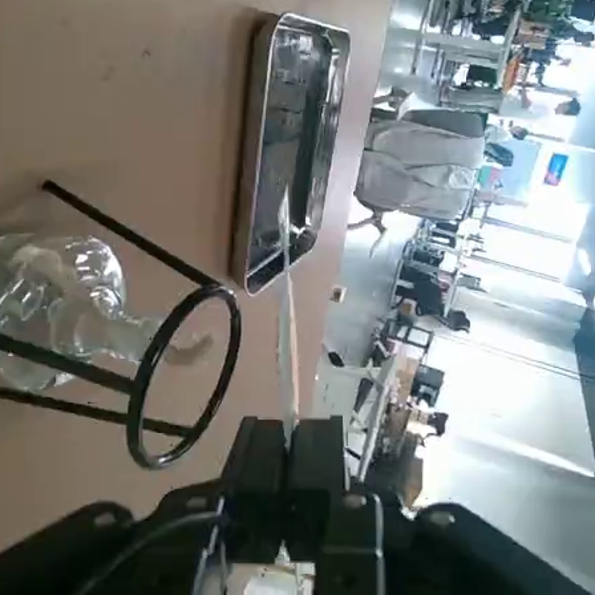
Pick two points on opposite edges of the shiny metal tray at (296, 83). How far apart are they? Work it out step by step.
True span ~ 26.8 cm
Edges: (265, 286), (305, 18)
Span in pixels = sqrt((305 - 265)**2 + (286 - 18)**2) = 271 px
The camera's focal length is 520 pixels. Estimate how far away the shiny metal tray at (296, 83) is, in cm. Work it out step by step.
Depth = focal length * true span / span in pixels = 520 * 26.8 / 271 = 51.4 cm
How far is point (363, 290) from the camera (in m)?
5.182
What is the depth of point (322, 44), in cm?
55.2
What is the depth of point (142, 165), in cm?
33.9
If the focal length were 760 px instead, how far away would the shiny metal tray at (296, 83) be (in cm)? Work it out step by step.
Depth = focal length * true span / span in pixels = 760 * 26.8 / 271 = 75.2 cm
